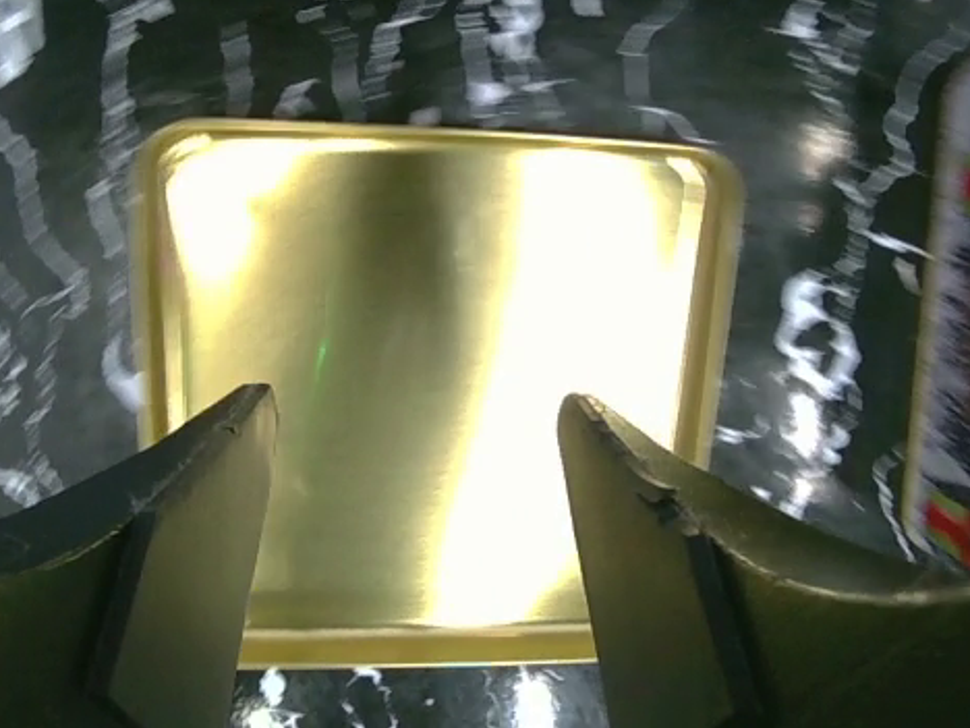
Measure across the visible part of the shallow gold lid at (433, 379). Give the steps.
True span ≈ 17.8 cm
Edge pixels: (424, 661), (441, 129)
Apparent span = √((441 - 424)² + (661 - 129)²) = 532 px
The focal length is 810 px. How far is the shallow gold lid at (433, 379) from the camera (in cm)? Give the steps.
Distance from the camera = focal length · true span / apparent span = 810 · 17.8 / 532 = 27.1 cm
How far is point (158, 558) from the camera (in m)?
0.089
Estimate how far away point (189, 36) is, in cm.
23.5
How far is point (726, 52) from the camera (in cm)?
24.6
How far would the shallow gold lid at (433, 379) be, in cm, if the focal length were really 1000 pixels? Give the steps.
Distance from the camera = focal length · true span / apparent span = 1000 · 17.8 / 532 = 33.5 cm
